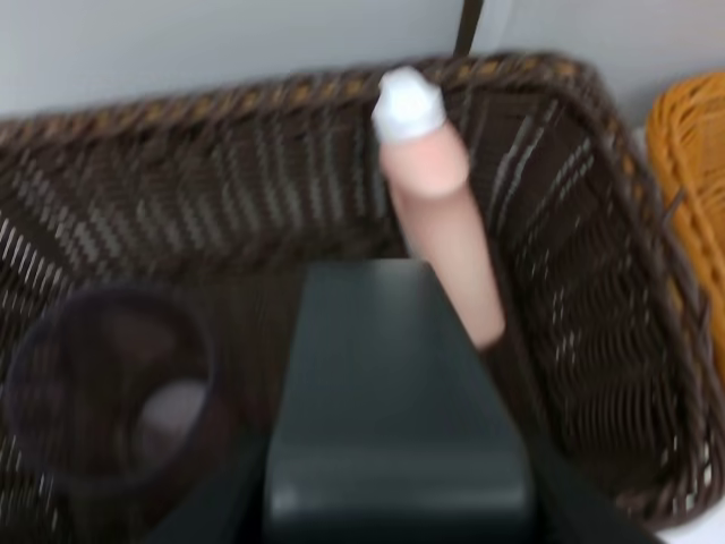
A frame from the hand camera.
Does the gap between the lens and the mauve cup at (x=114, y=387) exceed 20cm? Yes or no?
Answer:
yes
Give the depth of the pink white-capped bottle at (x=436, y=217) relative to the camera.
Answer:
30.4cm
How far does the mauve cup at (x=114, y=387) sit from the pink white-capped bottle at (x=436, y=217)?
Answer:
17.4cm
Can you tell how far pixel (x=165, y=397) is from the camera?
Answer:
34.4cm
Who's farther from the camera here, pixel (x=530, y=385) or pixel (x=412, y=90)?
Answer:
pixel (x=530, y=385)
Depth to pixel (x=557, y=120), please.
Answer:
31.9cm
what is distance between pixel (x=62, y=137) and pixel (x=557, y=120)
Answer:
22.4cm
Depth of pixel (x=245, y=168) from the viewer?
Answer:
35.0cm
